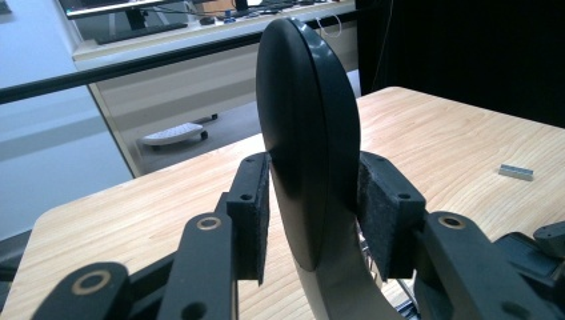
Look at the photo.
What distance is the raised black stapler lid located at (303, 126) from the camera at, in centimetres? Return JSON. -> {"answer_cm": 8.4}
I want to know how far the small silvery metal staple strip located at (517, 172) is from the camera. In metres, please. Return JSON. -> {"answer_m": 0.382}
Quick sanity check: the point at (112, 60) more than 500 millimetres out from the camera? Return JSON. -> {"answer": true}
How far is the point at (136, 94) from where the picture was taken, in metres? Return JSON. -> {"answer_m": 1.329}
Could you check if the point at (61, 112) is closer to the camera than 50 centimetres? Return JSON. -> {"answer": false}
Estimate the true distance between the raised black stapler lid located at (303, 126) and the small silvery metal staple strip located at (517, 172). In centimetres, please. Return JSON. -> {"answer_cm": 42.9}
